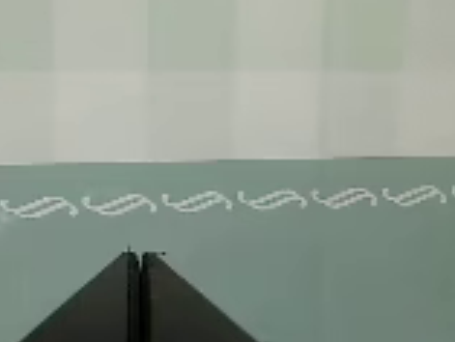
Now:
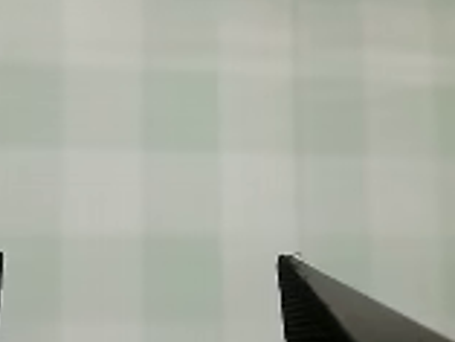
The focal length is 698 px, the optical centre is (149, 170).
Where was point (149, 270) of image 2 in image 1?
[144, 35]
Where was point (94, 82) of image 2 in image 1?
out of view
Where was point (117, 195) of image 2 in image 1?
out of view
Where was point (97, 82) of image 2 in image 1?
out of view
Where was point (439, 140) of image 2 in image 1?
out of view
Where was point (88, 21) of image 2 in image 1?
out of view
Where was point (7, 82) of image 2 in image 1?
out of view
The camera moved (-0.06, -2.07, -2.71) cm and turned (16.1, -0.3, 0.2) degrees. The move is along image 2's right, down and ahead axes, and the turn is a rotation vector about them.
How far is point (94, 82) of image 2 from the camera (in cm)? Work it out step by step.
Match in image 1: out of view, so can't triangulate
Estimated depth ≈ 33.4 cm
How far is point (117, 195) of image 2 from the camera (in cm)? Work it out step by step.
Match in image 1: out of view, so can't triangulate
Estimated depth ≈ 33.1 cm
